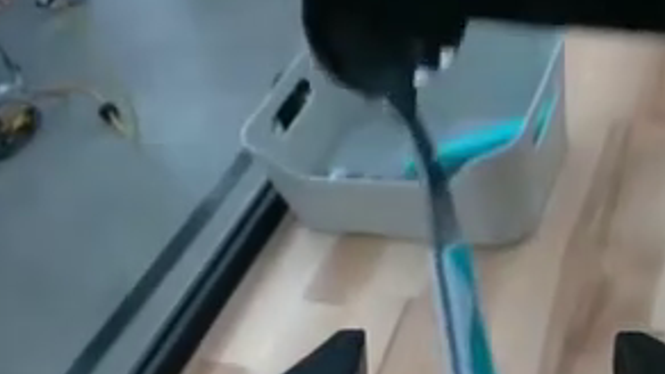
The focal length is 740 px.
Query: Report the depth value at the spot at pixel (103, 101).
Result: Estimated at 278.8 cm.
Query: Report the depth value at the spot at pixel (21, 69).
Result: Estimated at 324.2 cm.
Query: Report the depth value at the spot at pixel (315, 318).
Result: Estimated at 46.5 cm.
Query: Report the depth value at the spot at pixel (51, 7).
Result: Estimated at 367.4 cm.
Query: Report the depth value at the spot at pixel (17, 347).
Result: Estimated at 194.6 cm.
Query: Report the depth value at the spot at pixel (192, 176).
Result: Estimated at 225.7 cm.
